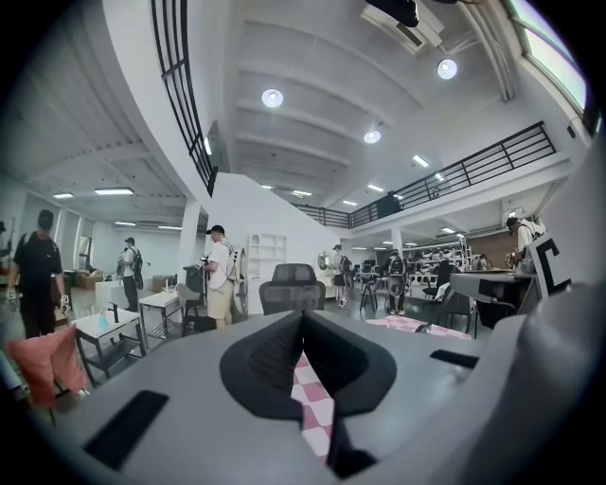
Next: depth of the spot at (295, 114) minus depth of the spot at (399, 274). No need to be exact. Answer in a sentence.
From the viewpoint, the spot at (295, 114) is farther than the spot at (399, 274) by approximately 1.7 metres.

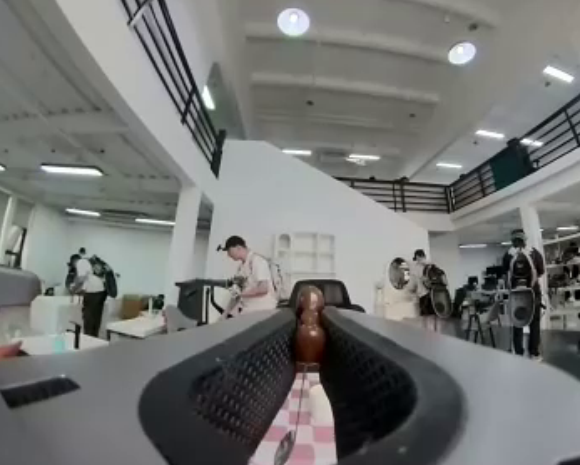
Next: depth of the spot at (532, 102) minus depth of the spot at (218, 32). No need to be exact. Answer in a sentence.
From the viewpoint, the spot at (532, 102) is farther than the spot at (218, 32) by approximately 1.6 metres.

